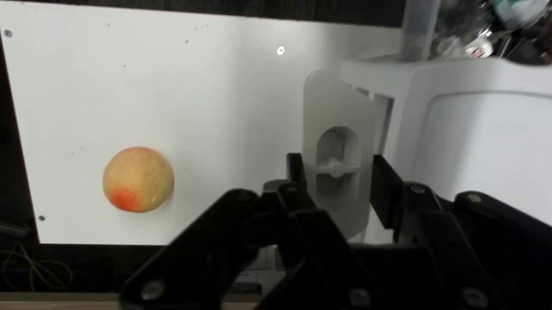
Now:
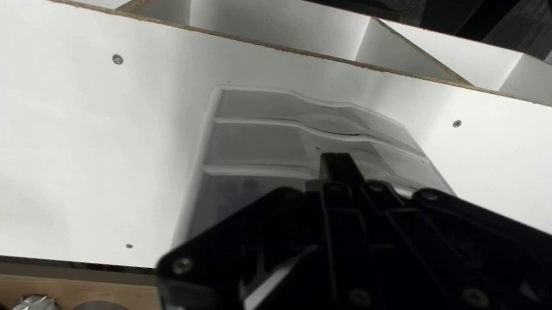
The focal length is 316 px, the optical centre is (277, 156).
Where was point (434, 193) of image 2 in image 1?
on the gripper
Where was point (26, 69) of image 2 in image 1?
[223, 70]
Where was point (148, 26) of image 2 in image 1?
[302, 28]
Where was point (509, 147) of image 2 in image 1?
out of view
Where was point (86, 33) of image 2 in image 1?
[264, 39]
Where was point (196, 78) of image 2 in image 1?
[332, 59]
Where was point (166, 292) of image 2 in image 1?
on the gripper
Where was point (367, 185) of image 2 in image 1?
on the gripper
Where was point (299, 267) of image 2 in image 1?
on the gripper
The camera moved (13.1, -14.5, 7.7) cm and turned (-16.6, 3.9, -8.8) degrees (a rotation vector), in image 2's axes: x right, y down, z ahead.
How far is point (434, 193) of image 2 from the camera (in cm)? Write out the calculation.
In image 1: it moves with the camera, so can't triangulate
Estimated depth ≈ 12.0 cm
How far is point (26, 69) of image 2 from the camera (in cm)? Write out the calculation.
In image 1: (223, 70)
Lens distortion: small
Corrected for the turn = (223, 70) rotated by (16.6, -3.9, 8.8) degrees = (215, -53)
Shift in x = 215 - 26 = 189 px
Pixels from centre = 215 - 277 = -62 px
Depth = (focal length · move right - pixels from centre · move ahead) / shift = (316 · 13.1 - (-62) · 7.7) / 189 = (4139.6 - (-477.4)) / 189 = 4617 / 189 = 24.4 cm
